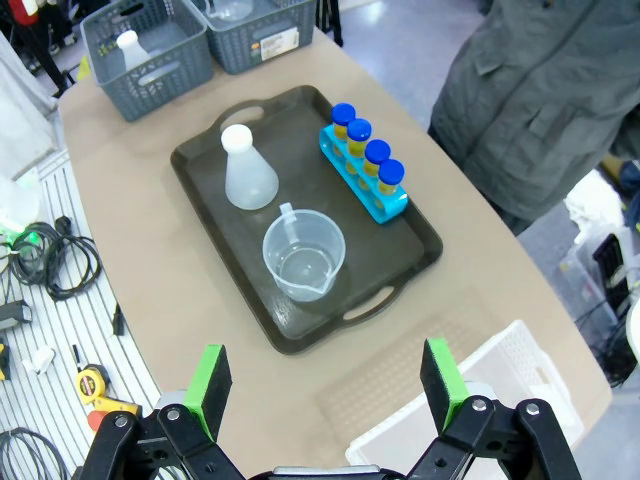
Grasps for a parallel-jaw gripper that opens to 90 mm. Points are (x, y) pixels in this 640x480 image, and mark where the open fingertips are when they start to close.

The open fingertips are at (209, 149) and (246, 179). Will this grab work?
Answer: No

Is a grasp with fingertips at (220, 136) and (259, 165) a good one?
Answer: Yes

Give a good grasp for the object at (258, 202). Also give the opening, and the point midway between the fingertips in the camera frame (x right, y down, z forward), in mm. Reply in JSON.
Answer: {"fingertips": [[213, 158], [267, 139]], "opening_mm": 76, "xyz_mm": [-107, -130, 462]}

